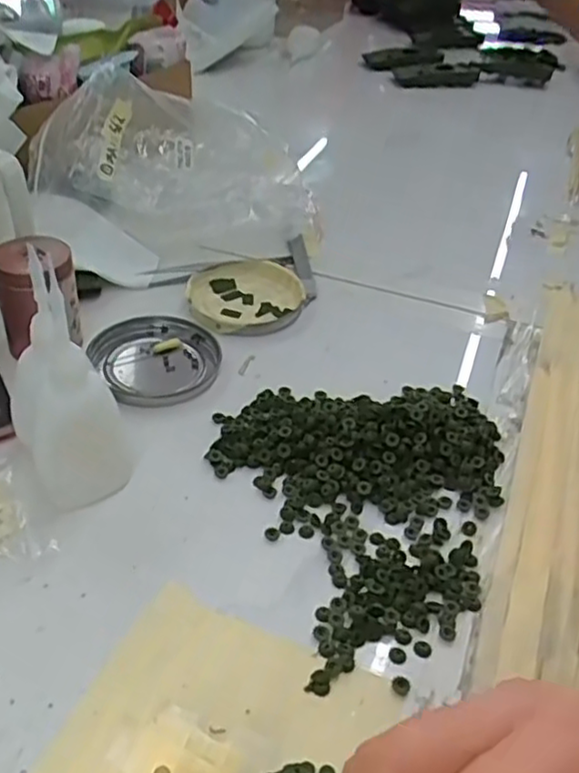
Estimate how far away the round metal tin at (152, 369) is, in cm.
43.3
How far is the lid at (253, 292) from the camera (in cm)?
48.5
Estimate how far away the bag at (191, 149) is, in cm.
54.4
